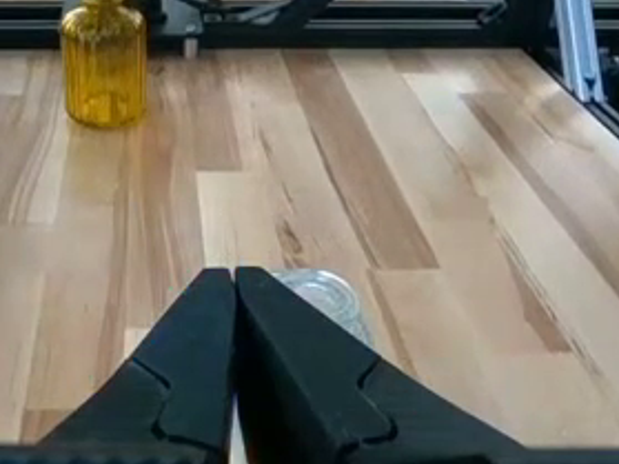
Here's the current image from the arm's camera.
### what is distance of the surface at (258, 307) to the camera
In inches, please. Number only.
3.5

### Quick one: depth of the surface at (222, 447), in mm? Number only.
60

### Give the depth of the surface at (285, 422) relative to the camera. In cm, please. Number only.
7.6

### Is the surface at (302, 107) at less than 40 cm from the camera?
no

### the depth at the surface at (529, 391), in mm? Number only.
364

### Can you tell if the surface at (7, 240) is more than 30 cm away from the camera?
yes

